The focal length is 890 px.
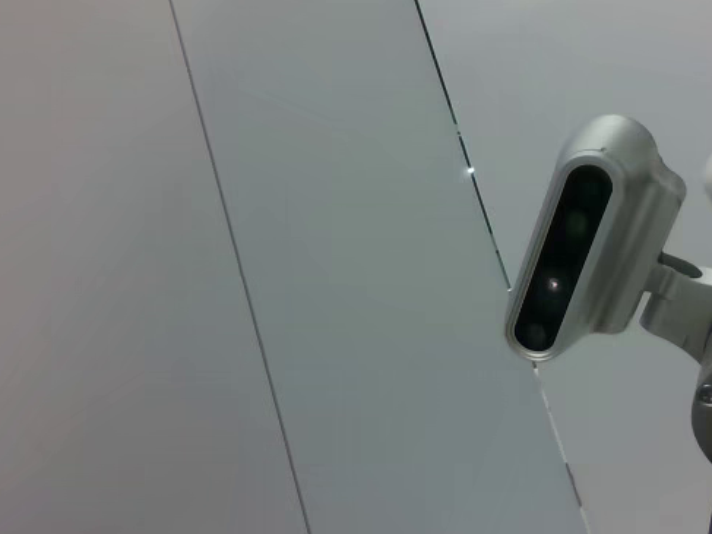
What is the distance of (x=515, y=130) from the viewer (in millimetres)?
814

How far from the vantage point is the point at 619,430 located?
875 millimetres

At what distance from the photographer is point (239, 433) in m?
0.589

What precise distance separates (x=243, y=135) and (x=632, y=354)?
43.1 cm

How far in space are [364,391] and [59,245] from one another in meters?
0.283

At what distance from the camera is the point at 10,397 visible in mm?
473

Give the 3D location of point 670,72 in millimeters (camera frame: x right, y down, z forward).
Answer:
(252, -156, 729)

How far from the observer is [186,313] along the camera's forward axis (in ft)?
1.908

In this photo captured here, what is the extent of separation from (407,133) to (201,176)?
252 mm

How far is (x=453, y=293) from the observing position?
81.9 cm

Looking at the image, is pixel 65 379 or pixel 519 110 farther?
pixel 519 110

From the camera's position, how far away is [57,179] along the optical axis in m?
0.534

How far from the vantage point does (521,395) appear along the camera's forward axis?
864 millimetres

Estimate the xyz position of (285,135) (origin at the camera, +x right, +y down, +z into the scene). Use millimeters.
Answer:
(-56, -105, 706)

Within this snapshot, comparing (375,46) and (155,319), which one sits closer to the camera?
(155,319)

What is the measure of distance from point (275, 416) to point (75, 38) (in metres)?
0.286

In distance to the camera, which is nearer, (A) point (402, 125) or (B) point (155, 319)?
(B) point (155, 319)

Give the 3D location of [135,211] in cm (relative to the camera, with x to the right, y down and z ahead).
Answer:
(-14.3, -3.6, 57.3)

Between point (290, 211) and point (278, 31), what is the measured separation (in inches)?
6.05

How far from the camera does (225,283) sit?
0.615 metres

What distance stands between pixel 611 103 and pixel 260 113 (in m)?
0.297
